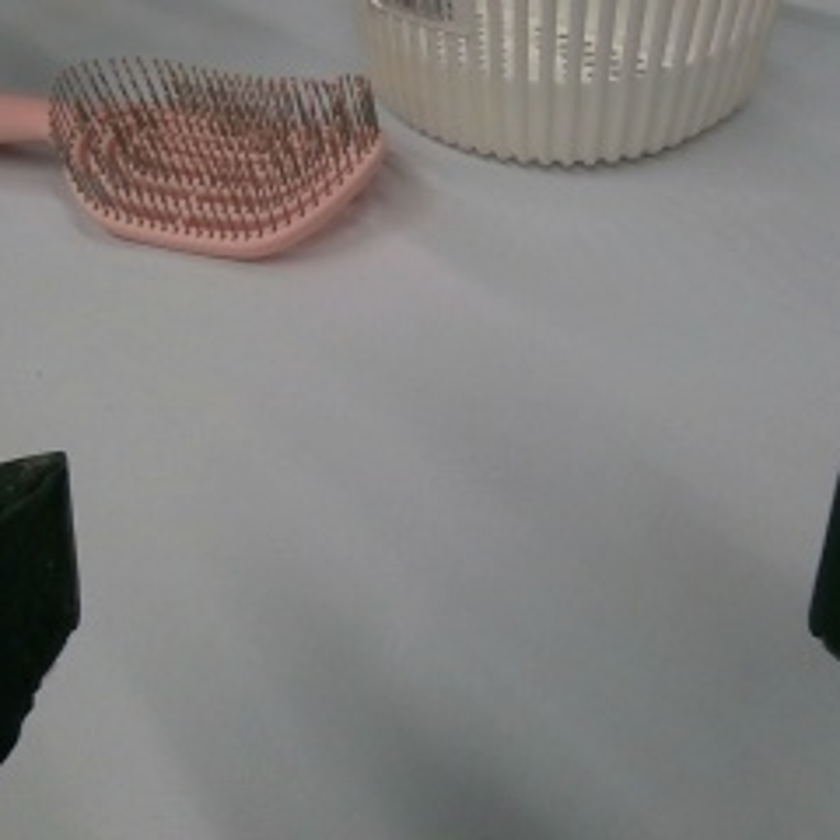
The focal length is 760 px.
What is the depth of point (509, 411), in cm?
19.3
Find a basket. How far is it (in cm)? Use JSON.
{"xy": [533, 78], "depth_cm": 22.8}
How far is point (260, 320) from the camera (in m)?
0.227
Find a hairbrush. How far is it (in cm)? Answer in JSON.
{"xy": [222, 159], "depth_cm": 25.9}
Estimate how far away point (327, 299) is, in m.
0.228
